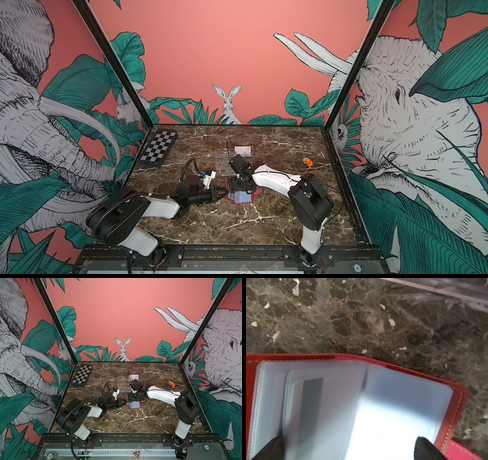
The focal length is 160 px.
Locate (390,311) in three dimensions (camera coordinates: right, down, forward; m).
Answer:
(0.017, -0.040, 0.119)

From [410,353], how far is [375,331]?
3.0 cm

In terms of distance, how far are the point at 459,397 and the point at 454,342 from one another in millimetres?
36

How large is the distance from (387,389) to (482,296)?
0.279ft

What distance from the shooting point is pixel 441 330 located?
0.12 metres

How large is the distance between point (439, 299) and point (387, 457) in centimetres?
11.7

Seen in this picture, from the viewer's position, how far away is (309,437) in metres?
0.10

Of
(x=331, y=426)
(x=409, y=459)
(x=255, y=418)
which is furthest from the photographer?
(x=409, y=459)

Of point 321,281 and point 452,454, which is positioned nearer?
point 321,281

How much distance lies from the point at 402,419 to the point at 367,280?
0.10 m

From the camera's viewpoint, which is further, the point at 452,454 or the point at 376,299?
the point at 452,454

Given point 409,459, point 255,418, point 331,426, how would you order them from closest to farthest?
point 255,418
point 331,426
point 409,459

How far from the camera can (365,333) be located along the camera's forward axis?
12.4 cm

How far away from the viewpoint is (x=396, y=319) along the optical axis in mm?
120

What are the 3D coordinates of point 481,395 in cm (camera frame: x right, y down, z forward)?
(8.1, 1.7, 12.9)

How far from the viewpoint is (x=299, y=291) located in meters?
0.12

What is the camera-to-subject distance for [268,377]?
7.4 centimetres

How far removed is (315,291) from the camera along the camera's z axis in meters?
0.12

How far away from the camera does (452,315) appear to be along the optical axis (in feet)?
0.38

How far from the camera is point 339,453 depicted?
133mm

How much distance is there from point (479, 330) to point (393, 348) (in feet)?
0.19

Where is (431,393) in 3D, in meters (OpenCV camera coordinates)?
(0.044, 0.015, 0.123)
